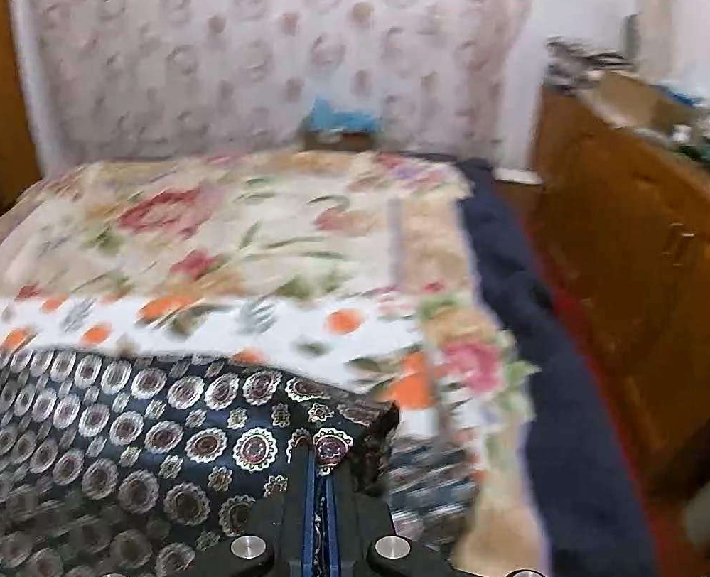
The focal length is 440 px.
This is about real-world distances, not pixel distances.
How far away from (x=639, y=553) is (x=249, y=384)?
19.43 inches

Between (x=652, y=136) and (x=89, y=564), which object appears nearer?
(x=89, y=564)

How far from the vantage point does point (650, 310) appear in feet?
3.401

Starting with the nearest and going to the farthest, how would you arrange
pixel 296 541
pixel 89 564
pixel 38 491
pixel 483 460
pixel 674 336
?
1. pixel 296 541
2. pixel 89 564
3. pixel 38 491
4. pixel 483 460
5. pixel 674 336

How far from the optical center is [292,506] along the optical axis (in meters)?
0.088

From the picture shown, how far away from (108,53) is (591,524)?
2.220m

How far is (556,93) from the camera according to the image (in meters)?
1.573

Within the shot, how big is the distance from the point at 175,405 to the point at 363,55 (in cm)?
179.1

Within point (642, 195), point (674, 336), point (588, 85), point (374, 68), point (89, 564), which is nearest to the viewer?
point (89, 564)

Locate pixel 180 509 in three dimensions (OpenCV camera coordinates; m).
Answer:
(-0.064, 0.081, 0.141)

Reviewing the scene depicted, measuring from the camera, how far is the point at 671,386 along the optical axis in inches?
35.80

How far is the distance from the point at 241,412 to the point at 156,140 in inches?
78.68

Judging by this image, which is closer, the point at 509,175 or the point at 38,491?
the point at 38,491

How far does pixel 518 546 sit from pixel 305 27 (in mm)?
1828

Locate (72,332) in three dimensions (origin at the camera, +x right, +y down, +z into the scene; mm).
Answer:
(-194, 25, 262)

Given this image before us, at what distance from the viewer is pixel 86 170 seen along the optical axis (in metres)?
1.181

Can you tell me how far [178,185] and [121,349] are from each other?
37.61 inches

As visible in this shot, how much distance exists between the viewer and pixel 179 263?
782 mm

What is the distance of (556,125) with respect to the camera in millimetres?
1603

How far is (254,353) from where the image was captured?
0.254 m

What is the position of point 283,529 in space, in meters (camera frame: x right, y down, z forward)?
(-0.014, 0.049, 0.080)

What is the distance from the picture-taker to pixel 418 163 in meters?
1.237

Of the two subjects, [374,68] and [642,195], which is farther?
[374,68]
